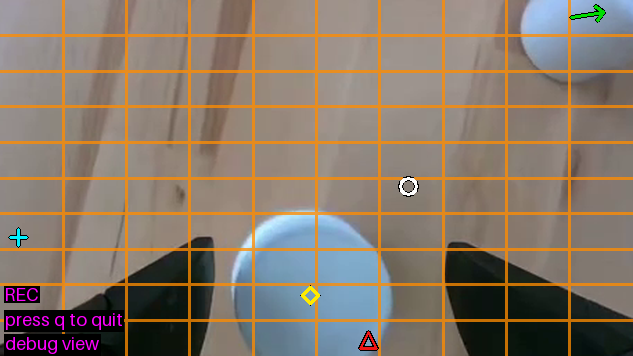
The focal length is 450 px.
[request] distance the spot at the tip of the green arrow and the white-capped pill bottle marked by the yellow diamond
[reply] Somewhere around 126 mm.
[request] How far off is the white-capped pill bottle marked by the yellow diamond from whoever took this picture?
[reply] 98 mm from the camera.
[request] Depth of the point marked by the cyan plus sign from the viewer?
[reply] The depth is 158 mm.
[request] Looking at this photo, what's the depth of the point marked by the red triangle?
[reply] Its depth is about 98 mm.
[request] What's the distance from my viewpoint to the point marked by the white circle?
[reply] That's 173 mm.
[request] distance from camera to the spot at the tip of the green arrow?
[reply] The camera is 142 mm from the spot at the tip of the green arrow.
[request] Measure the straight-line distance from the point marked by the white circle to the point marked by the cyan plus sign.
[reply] Estimated: 146 mm.
